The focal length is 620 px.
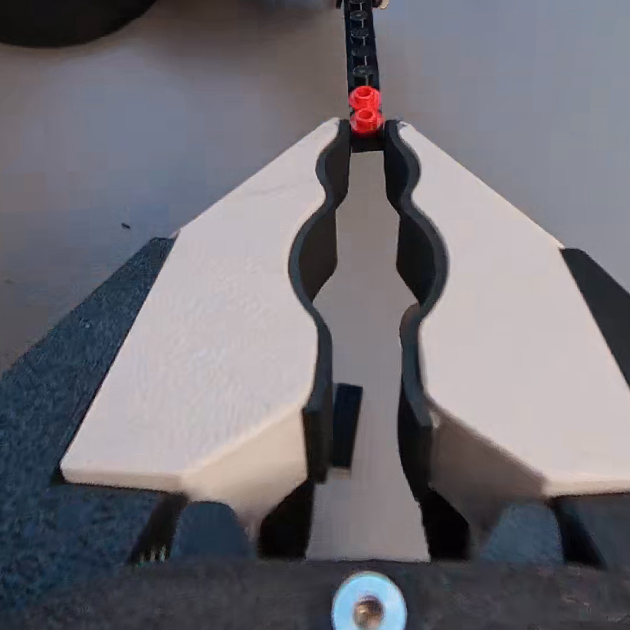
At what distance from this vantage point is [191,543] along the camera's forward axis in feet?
0.212

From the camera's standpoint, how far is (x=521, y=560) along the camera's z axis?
6.1cm

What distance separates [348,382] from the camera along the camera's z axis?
207mm

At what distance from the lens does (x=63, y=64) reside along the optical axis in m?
0.302

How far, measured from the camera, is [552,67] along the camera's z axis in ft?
0.818
